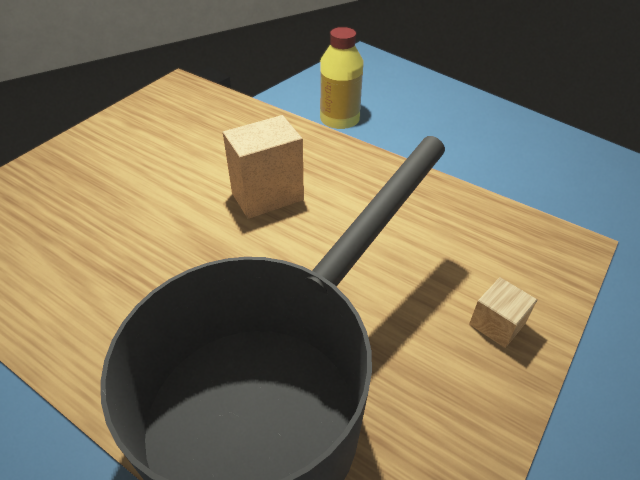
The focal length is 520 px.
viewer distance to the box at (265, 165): 51.5 centimetres
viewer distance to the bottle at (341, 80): 62.5 centimetres
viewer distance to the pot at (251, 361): 43.0 centimetres
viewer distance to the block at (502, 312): 42.6 centimetres
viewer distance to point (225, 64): 265.6 centimetres
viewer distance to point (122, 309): 47.0 centimetres
